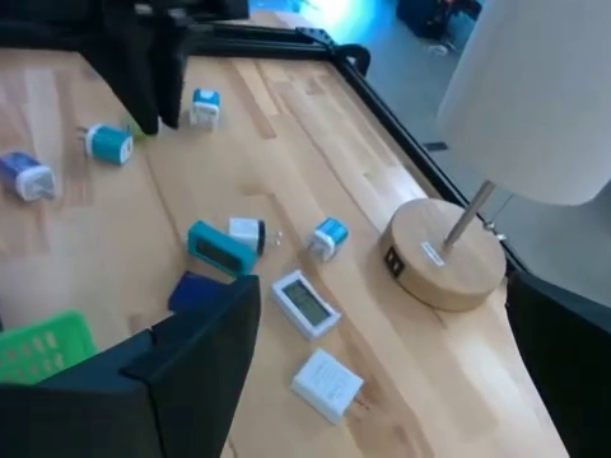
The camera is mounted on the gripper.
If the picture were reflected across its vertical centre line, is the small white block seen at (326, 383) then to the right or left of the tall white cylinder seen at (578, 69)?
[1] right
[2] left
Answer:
1
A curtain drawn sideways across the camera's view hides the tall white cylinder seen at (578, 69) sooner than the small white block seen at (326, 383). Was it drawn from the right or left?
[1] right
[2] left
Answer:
1
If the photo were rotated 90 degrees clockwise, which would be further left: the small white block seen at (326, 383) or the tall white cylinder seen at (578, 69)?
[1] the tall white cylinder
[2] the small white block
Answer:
2
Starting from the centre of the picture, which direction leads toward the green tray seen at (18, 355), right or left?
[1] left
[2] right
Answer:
1
